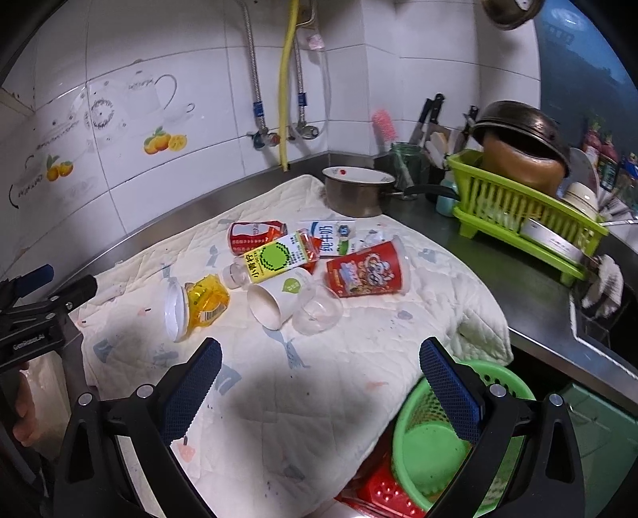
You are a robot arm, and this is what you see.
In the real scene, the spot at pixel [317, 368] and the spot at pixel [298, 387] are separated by 3.4 cm, point to point.
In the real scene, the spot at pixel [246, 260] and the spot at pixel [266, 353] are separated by 15.5 cm, point to point.
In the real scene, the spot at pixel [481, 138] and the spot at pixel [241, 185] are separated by 60.1 cm, point to point.
